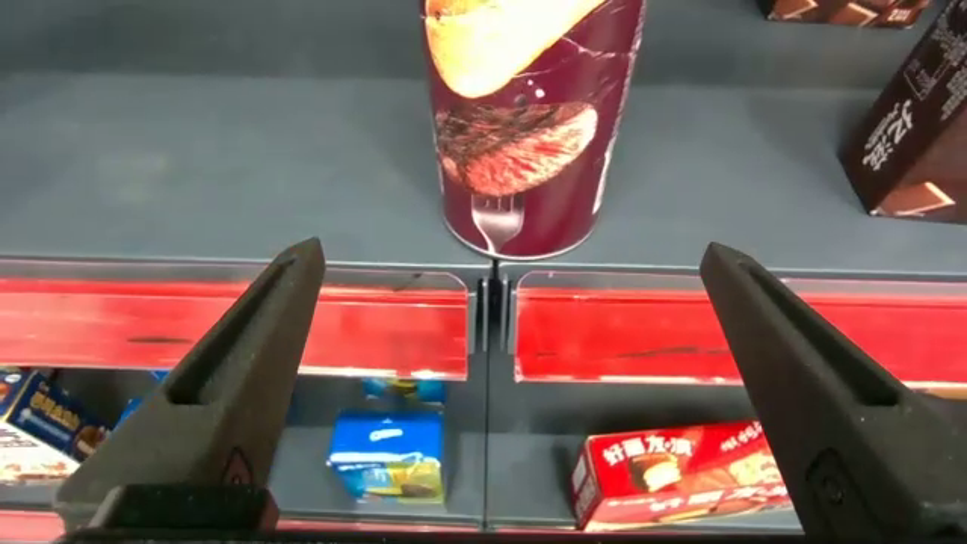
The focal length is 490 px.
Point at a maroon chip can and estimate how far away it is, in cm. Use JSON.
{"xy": [537, 120], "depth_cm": 14.8}
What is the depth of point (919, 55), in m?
0.188
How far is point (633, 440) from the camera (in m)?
0.443
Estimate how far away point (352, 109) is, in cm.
25.9
